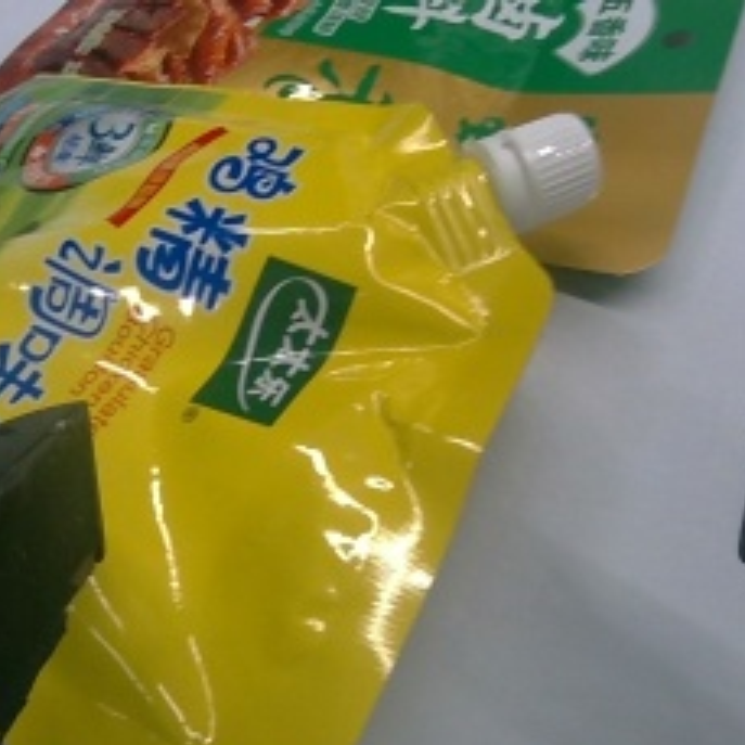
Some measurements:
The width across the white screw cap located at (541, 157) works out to 2.3 cm.
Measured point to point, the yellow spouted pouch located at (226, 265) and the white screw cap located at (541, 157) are 6.8 cm apart.
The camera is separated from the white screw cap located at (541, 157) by 14.6 cm.
